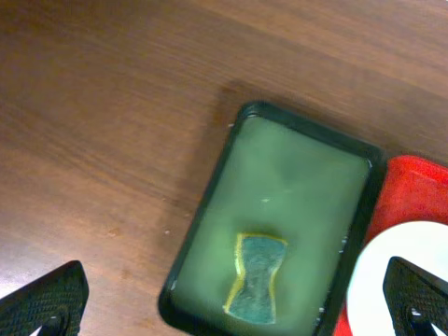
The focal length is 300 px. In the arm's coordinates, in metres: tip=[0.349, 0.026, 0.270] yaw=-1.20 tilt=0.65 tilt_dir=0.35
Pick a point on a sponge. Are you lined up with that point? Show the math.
Sponge: at (260, 248)
Where the gripper would land if lowered vertically: (231, 240)
Gap right in the picture ≈ 0.032 m
Gap up in the picture ≈ -0.008 m
Picture right, in the arm's axes = (cos(yaw), sin(yaw)) = (cos(-1.20), sin(-1.20)) = (0.362, -0.932)
Picture up, in the arm's axes = (-sin(yaw), cos(yaw)) = (0.932, 0.362)
Move = gap right × picture right + gap up × picture up = 0.032 × (0.362, -0.932) + (-0.008) × (0.932, 0.362) = (0.004, -0.033) m
New position = tip + move = (0.349, 0.026) + (0.004, -0.033) = (0.353, -0.007) m
Length of the move = √(0.004² + (-0.033)²) = 0.033 m
Lined up (within 0.02 m)? 0.033 ≥ 0.02, so no
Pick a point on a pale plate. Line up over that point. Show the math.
Pale plate: at (427, 243)
Where the gripper would land if lowered vertically: (231, 240)
Gap right in the picture ≈ 0.241 m
Gap up in the picture ≈ -0.003 m
Picture right, in the arm's axes = (cos(yaw), sin(yaw)) = (cos(-1.20), sin(-1.20)) = (0.362, -0.932)
Picture up, in the arm's axes = (-sin(yaw), cos(yaw)) = (0.932, 0.362)
Move = gap right × picture right + gap up × picture up = 0.241 × (0.362, -0.932) + (-0.003) × (0.932, 0.362) = (0.084, -0.226) m
New position = tip + move = (0.349, 0.026) + (0.084, -0.226) = (0.433, -0.200) m
Length of the move = √(0.084² + (-0.226)²) = 0.241 m
Lined up before moving (within 0.02 m)? 0.241 ≥ 0.02, so no
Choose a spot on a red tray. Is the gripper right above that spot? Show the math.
Red tray: at (428, 192)
Where the gripper would land if lowered vertically: (231, 240)
Gap right in the picture ≈ 0.251 m
Gap up in the picture ≈ 0.061 m
Picture right, in the arm's axes = (cos(yaw), sin(yaw)) = (cos(-1.20), sin(-1.20)) = (0.362, -0.932)
Picture up, in the arm's axes = (-sin(yaw), cos(yaw)) = (0.932, 0.362)
Move = gap right × picture right + gap up × picture up = 0.251 × (0.362, -0.932) + 0.061 × (0.932, 0.362) = (0.148, -0.212) m
New position = tip + move = (0.349, 0.026) + (0.148, -0.212) = (0.497, -0.186) m
Length of the move = √(0.148² + (-0.212)²) = 0.259 m
Lined up (within 0.02 m)? 0.259 ≥ 0.02, so no
